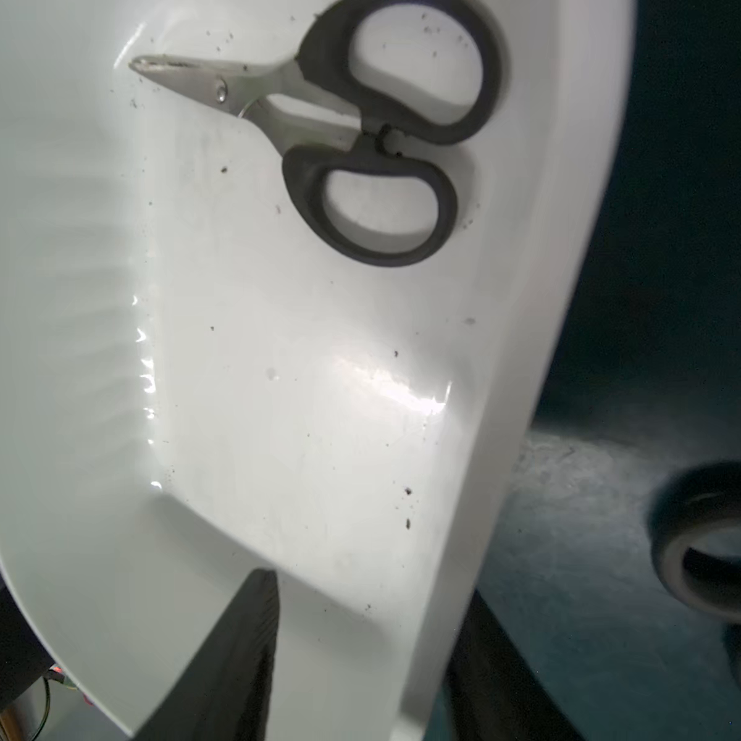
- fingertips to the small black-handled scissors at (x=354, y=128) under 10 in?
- Yes.
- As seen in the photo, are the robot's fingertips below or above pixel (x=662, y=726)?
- Above.
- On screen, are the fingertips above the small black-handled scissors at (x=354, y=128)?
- No.
